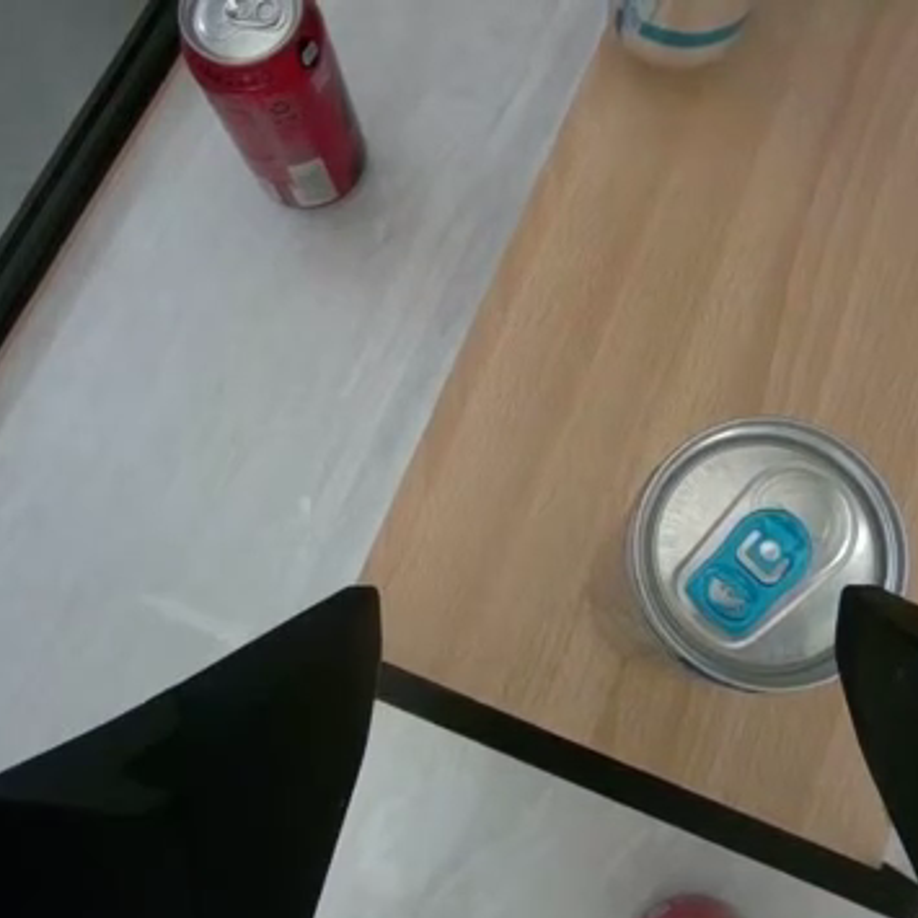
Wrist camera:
Question: Can you confirm the jaws are lined up with the blue-tabbed can at (769, 554) to within 5 centimeters? True or false?
Answer: True

Question: remaining fingertip advance to the blue-tabbed can at (769, 554)? No need to be exact.
Answer: Approx. 5 centimeters

